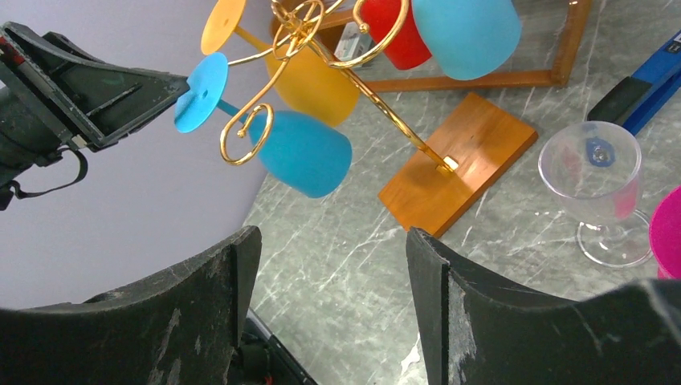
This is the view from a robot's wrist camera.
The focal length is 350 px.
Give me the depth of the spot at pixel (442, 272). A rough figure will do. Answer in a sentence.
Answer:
Looking through the camera, the spot at pixel (442, 272) is about 95 millimetres away.
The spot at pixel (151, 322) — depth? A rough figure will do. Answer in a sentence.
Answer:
Measured from the camera, the spot at pixel (151, 322) is 68 millimetres away.
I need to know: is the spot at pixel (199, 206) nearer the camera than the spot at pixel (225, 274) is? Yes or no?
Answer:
no
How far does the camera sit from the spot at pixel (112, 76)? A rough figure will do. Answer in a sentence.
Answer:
The spot at pixel (112, 76) lies at roughly 274 millimetres from the camera.
